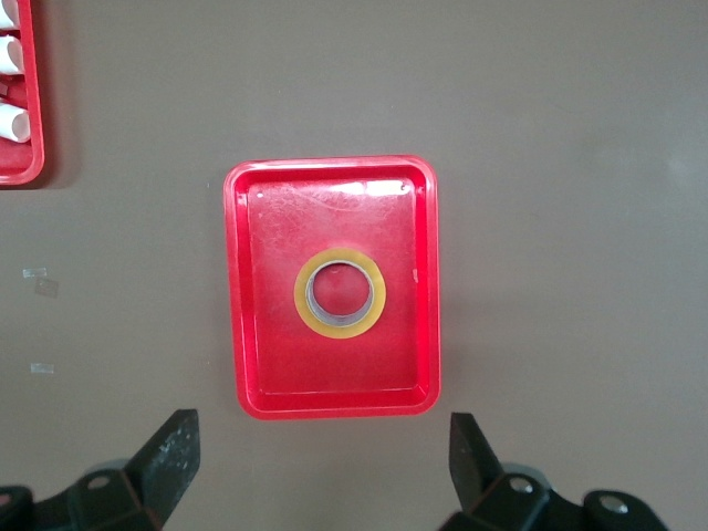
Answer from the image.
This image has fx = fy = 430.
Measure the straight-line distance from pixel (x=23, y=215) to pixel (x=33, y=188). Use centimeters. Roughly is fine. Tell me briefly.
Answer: About 4cm apart.
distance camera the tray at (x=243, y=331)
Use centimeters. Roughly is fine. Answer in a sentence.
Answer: The camera is 56cm from the tray at (x=243, y=331).
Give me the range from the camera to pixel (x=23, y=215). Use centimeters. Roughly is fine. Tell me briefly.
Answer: 56cm from the camera.
